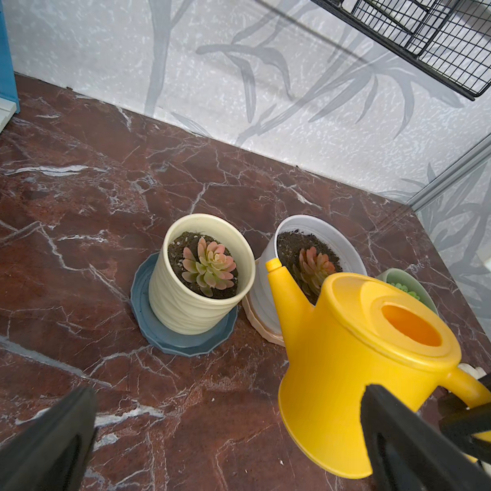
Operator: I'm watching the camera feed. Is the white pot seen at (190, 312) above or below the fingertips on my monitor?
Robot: Above
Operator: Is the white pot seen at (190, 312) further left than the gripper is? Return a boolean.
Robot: True
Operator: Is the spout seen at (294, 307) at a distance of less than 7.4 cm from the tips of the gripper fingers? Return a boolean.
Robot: False
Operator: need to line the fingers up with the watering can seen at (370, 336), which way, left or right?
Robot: right
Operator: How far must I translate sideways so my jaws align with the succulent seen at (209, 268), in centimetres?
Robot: 1.7 left
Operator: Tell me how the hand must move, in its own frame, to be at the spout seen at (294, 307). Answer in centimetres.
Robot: 6.3 right; 7.5 down; 13.9 forward
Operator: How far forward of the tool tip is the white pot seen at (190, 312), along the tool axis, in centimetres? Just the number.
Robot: 15.7
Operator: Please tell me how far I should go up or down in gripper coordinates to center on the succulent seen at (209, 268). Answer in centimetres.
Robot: 6.6 down
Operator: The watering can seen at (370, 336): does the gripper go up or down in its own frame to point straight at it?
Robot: down
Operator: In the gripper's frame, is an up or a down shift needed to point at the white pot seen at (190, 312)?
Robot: down
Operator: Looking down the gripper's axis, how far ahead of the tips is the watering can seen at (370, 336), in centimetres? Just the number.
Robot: 6.8
